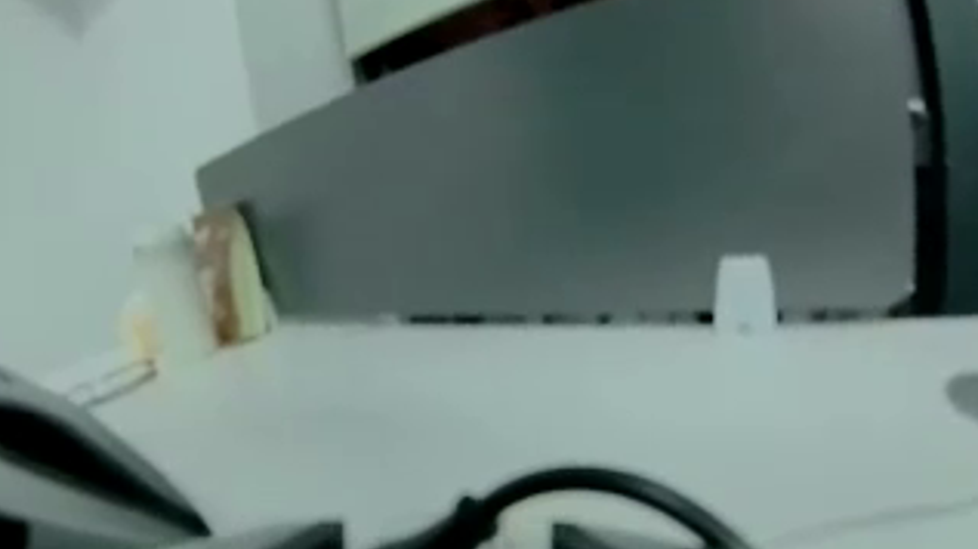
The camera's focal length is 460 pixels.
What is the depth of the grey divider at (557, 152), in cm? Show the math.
Actual size ≈ 23.4 cm
Endpoints: (554, 17), (561, 313)
Size in the image = sqrt((561 - 554)^2 + (313 - 17)^2) = 296 px
Distance = focal length * actual size / size in the image = 460 * 23.4 / 296 = 36.4 cm
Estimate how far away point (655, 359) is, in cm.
30.4
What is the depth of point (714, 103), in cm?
26.8
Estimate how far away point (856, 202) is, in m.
0.235
